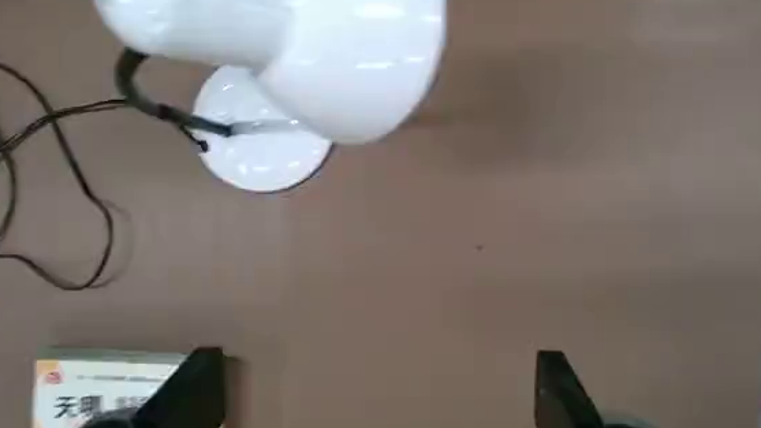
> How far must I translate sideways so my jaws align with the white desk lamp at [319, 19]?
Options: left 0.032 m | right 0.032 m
left 0.032 m
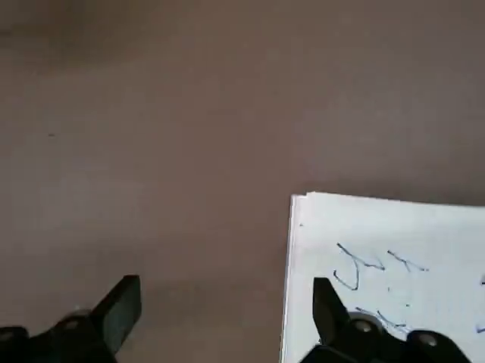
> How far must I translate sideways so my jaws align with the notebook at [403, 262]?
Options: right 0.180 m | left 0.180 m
right 0.180 m
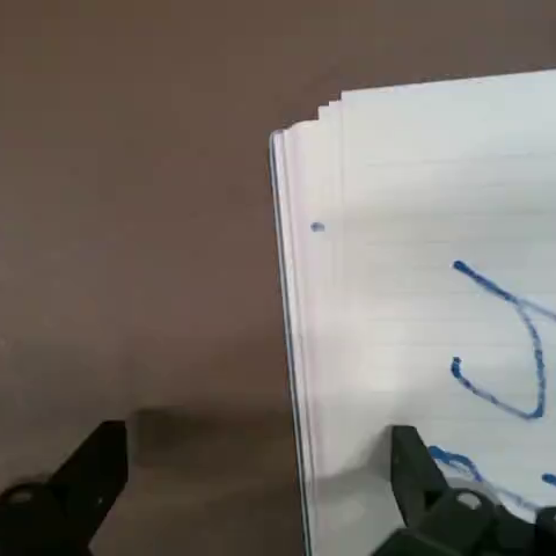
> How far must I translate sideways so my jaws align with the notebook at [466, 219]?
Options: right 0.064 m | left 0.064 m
right 0.064 m
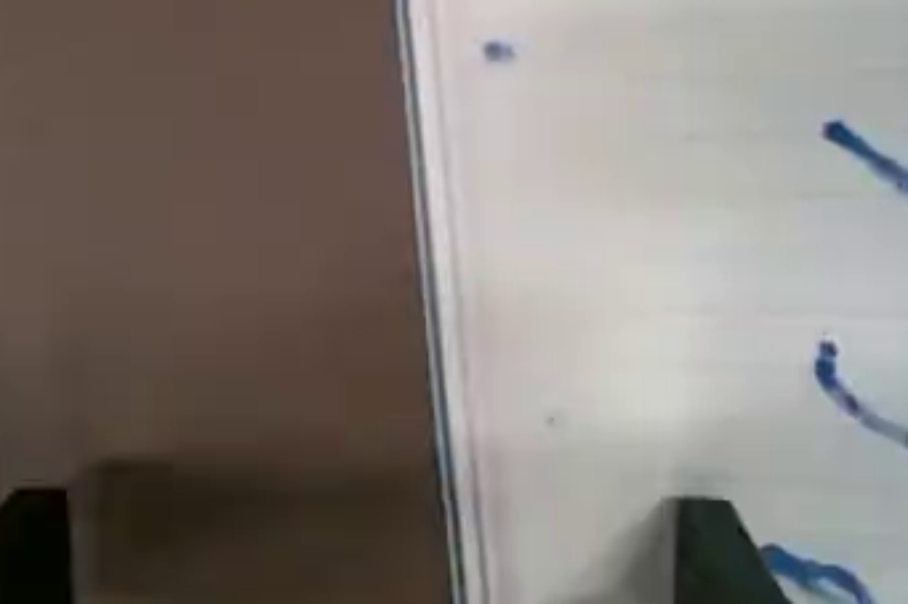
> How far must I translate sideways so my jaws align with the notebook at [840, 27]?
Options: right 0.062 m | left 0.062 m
right 0.062 m
